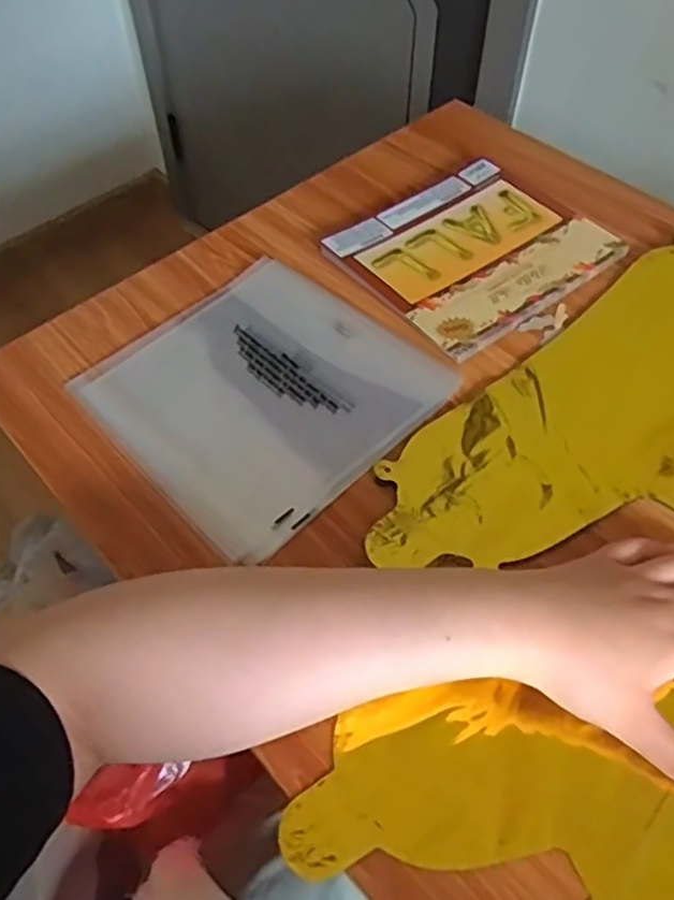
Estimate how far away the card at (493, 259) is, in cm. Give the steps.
Opposite edges: (322, 242), (628, 249)
True size ≈ 25.2 cm
Apparent size = √((628 - 322)² + (249 - 242)²) = 306 px
Focal length ≈ 700 px
Depth = focal length × true size / apparent size = 700 × 25.2 / 306 = 57.6 cm
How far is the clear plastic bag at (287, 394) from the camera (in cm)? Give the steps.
Opposite edges: (168, 501), (374, 321)
True size ≈ 19.6 cm
Apparent size = √((374 - 168)² + (501 - 321)²) = 274 px
Depth = focal length × true size / apparent size = 700 × 19.6 / 274 = 50.1 cm
